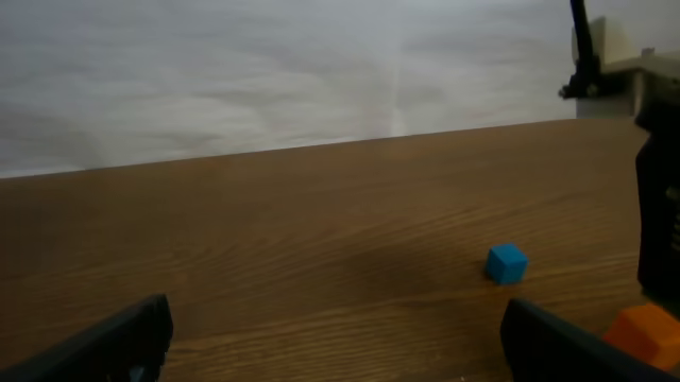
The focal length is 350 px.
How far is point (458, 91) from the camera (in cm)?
66.3
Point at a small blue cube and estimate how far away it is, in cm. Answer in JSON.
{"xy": [506, 261], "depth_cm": 32.7}
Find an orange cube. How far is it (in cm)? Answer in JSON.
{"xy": [643, 333], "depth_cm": 21.7}
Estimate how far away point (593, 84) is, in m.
0.189
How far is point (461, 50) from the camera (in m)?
0.622
